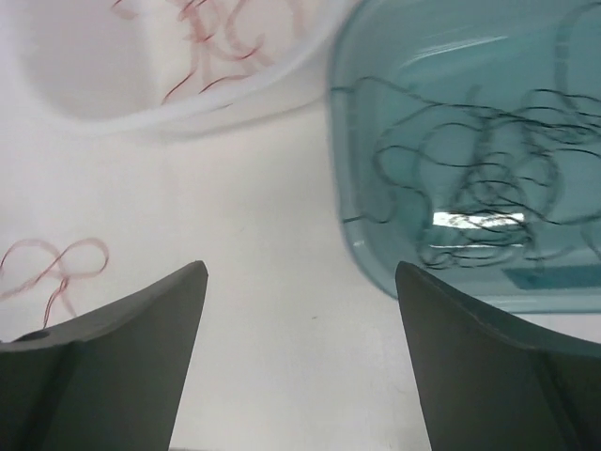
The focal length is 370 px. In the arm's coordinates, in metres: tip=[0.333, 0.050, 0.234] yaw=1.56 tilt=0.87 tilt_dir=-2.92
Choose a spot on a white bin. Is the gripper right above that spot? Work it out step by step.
White bin: pixel (84, 65)
Spot straight below the gripper: (348, 240)
Offset right in the picture ≈ -0.252 m
Offset up in the picture ≈ 0.162 m
Picture right, in the arm's axes = (cos(yaw), sin(yaw)) = (cos(1.56), sin(1.56)) = (0.011, 1.000)
Picture up, in the arm's axes = (-sin(yaw), cos(yaw)) = (-1.000, 0.011)
Move = offset right × picture right + offset up × picture up = -0.252 × (0.011, 1.000) + 0.162 × (-1.000, 0.011) = (-0.165, -0.250) m
Target = tip + move = (0.333, 0.050) + (-0.165, -0.250) = (0.168, -0.200) m
Distance to move = √((-0.165)² + (-0.250)²) = 0.300 m
Lined up (within 0.02 m)? 0.300 ≥ 0.02, so no
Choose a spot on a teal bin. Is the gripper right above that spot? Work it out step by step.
Teal bin: pixel (466, 101)
Spot straight below the gripper: (348, 240)
Offset right in the picture ≈ 0.096 m
Offset up in the picture ≈ 0.123 m
Picture right, in the arm's axes = (cos(yaw), sin(yaw)) = (cos(1.56), sin(1.56)) = (0.011, 1.000)
Picture up, in the arm's axes = (-sin(yaw), cos(yaw)) = (-1.000, 0.011)
Move = offset right × picture right + offset up × picture up = 0.096 × (0.011, 1.000) + 0.123 × (-1.000, 0.011) = (-0.122, 0.097) m
Target = tip + move = (0.333, 0.050) + (-0.122, 0.097) = (0.211, 0.147) m
Distance to move = √((-0.122)² + 0.097²) = 0.156 m
Lined up (within 0.02 m)? 0.156 ≥ 0.02, so no
